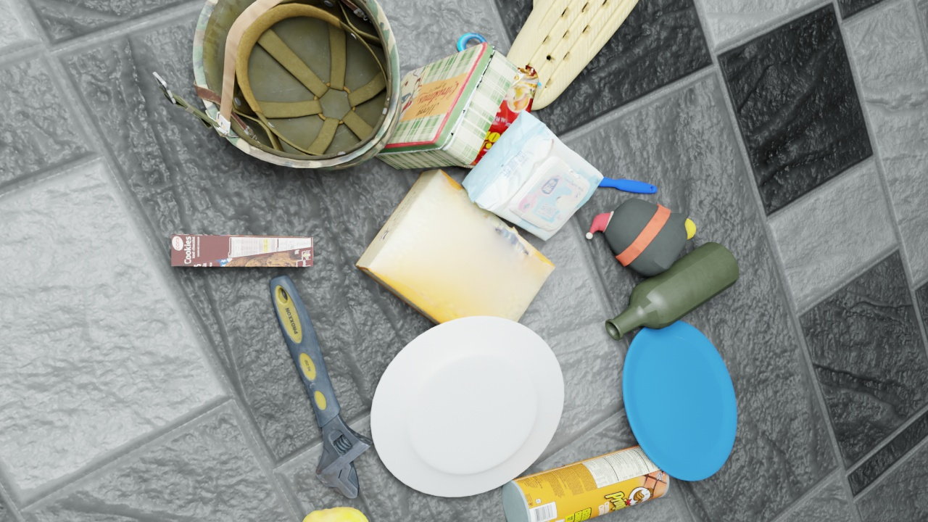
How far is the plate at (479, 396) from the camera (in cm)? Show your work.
Edges: (371, 406), (563, 406)
Physical span ≈ 23.0 cm
Span in the image = 563 − 371 = 192 px
Focal length ≈ 670 px
Distance = focal length × physical span ÷ span in the image = 670 × 23.0 ÷ 192 = 80.3 cm
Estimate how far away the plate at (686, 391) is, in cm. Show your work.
Edges: (679, 320), (679, 479)
Physical span ≈ 22.5 cm
Span in the image = 479 − 320 = 159 px
Distance = focal length × physical span ÷ span in the image = 670 × 22.5 ÷ 159 = 94.8 cm
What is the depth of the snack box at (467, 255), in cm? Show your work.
Edges: (392, 213), (525, 311)
Physical span ≈ 19.8 cm
Span in the image = √((525 − 392)² + (311 − 213)²) = 165 px
Distance = focal length × physical span ÷ span in the image = 670 × 19.8 ÷ 165 = 80.4 cm
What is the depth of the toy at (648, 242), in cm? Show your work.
Edges: (599, 213), (671, 265)
Physical span ≈ 11.9 cm
Span in the image = √((671 − 599)² + (265 − 213)²) = 89 px
Distance = focal length × physical span ÷ span in the image = 670 × 11.9 ÷ 89 = 89.6 cm
